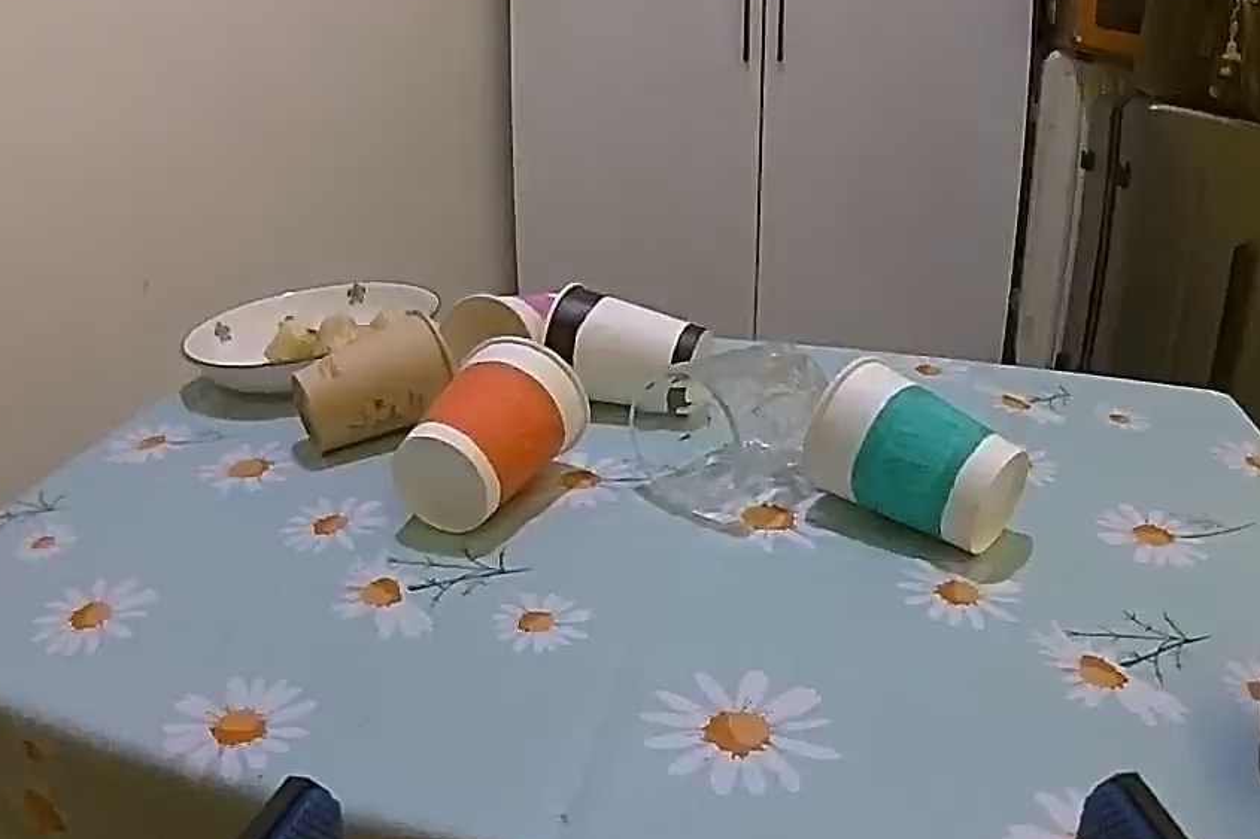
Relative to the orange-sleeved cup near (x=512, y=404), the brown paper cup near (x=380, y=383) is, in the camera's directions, 9.3 cm to the left, 2.4 cm up and 6.6 cm forward.
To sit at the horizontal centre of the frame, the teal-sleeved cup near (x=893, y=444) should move left.
